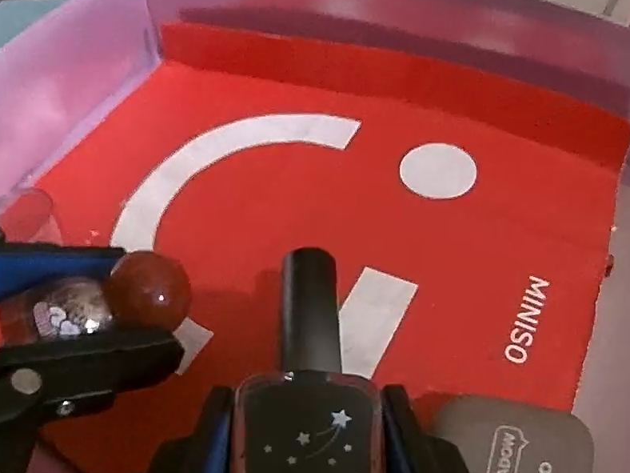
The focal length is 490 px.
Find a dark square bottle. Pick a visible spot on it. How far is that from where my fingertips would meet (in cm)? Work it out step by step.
Where the fingertips would meet: pixel (309, 410), depth ~ 12.9 cm
Dark square bottle: pixel (308, 451), depth ~ 10.3 cm
Forward = object depth - fingertip depth = 10.3 - 12.9 = -2.6 cm
Right of the fingertips ~ 0.0 cm
Down from the fingertips ~ 0.2 cm
Total distance = sqrt(forward**2 + right**2 + down**2) = sqrt((-2.6)**2 + 0.0**2 + 0.2**2) = 2.6 cm
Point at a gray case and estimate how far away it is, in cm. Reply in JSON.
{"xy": [528, 456], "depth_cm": 11.1}
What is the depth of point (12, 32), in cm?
37.6
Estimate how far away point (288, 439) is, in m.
0.104
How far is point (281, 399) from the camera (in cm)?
11.0
